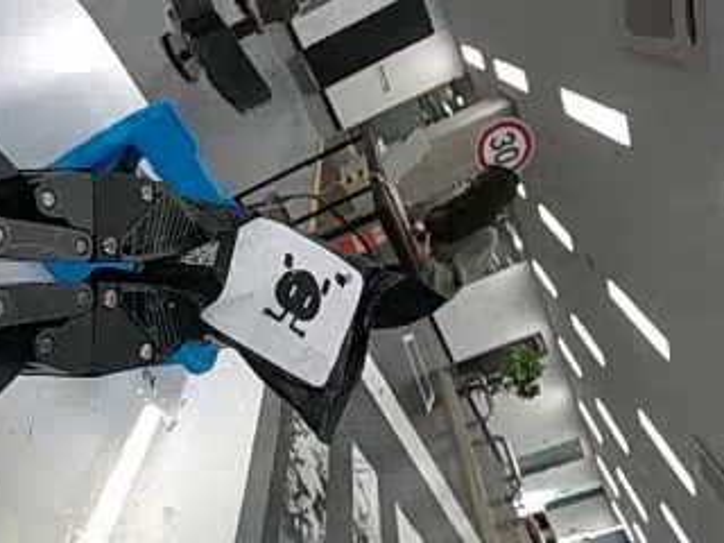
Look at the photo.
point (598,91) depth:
3.7 m
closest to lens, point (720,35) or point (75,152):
Point (75,152)
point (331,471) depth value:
2.7 m
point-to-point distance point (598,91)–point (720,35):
1.4 m
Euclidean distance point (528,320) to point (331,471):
5.5 m
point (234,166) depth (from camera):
3.1 m
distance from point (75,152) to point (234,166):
2.8 m
